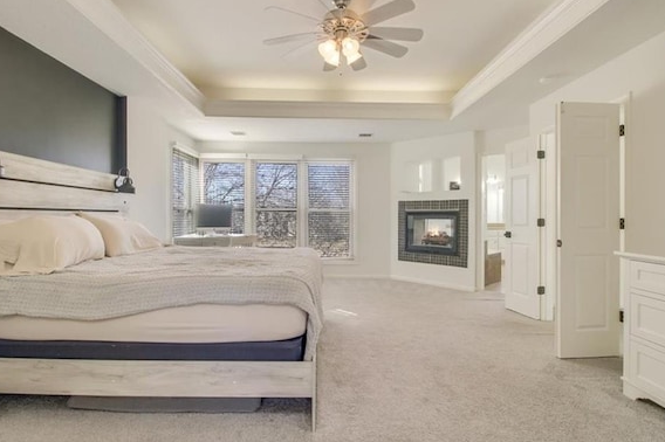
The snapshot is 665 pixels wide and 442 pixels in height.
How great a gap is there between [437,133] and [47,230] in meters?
4.96

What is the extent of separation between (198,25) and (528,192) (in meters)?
3.75

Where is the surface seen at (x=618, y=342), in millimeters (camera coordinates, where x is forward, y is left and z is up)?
(2726, -2246, -953)

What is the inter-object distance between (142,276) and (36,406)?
97 centimetres

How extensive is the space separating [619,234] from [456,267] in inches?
106

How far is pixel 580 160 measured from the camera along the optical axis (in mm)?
2722

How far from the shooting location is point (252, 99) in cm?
451

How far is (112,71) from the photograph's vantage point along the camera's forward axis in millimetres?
3077

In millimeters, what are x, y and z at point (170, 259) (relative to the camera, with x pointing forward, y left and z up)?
(2594, 1240, -292)

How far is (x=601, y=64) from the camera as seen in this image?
3024 millimetres

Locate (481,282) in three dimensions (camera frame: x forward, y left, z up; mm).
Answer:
(5168, -2230, -923)

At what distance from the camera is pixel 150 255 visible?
2789mm

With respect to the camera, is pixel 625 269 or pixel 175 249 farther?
pixel 175 249

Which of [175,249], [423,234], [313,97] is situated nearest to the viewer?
[175,249]

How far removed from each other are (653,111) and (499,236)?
19.5 ft

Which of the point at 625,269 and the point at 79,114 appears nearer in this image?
the point at 625,269

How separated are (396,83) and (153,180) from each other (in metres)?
3.30

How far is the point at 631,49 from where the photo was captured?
2.73 metres

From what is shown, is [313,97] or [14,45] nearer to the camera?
[14,45]

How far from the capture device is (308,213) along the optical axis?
6.16m

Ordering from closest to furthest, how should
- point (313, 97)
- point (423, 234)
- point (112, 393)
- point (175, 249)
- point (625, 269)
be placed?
point (112, 393) → point (625, 269) → point (175, 249) → point (313, 97) → point (423, 234)

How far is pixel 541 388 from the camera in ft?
7.15

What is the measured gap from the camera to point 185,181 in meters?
5.36
